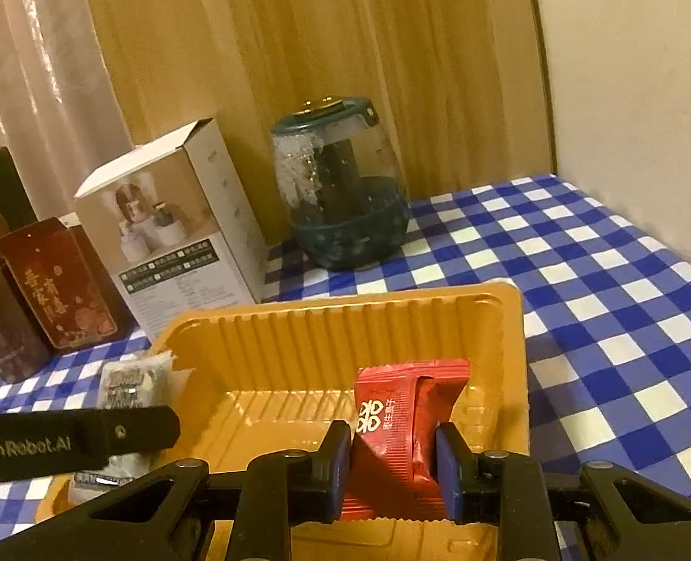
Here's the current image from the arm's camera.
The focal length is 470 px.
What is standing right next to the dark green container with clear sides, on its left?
A white and brown box

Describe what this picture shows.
A black robot gripper is at a red packet over a yellow-orange plastic tray on a checked tablecloth, with boxes and a dark green clear-sided container behind it.

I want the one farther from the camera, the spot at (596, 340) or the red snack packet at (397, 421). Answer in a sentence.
Between the red snack packet at (397, 421) and the spot at (596, 340), the one that lies farther from the camera is the spot at (596, 340).

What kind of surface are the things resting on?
They are on a table covered with a blue and white checked cloth.

